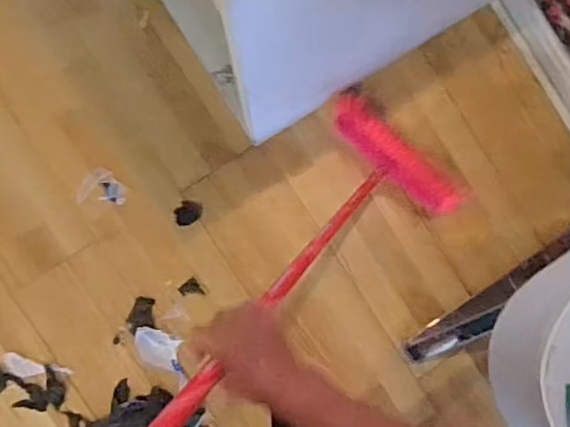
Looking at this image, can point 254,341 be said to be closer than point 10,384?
Yes

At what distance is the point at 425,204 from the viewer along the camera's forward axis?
1258 millimetres

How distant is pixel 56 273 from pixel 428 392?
829 mm

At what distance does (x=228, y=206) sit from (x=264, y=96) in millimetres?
236

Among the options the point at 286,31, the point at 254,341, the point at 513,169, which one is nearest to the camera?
the point at 254,341

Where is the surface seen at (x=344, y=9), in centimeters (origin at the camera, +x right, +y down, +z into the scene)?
(12.1, -39.9, 122.9)

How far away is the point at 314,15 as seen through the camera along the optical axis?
3.937 ft

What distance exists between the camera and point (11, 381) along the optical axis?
49.16 inches

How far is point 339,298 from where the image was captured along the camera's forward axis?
51.93 inches

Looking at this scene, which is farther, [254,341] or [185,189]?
[185,189]

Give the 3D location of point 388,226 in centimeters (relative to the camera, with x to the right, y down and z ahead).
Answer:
(22.4, 3.1, 126.8)

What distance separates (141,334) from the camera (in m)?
1.257

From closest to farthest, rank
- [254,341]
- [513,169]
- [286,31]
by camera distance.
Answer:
[254,341]
[286,31]
[513,169]

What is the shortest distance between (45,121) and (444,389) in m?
1.016

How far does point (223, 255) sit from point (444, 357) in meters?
0.529

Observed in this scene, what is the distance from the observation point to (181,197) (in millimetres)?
1277

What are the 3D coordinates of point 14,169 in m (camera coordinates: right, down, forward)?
(-0.550, -0.084, 1.294)

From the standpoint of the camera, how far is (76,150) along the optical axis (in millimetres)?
1300

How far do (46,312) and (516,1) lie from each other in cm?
120.0

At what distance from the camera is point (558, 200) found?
132.2 cm

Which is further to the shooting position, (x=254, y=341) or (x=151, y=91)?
(x=151, y=91)

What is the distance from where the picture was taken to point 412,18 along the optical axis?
129.2 cm

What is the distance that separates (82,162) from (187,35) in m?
0.351
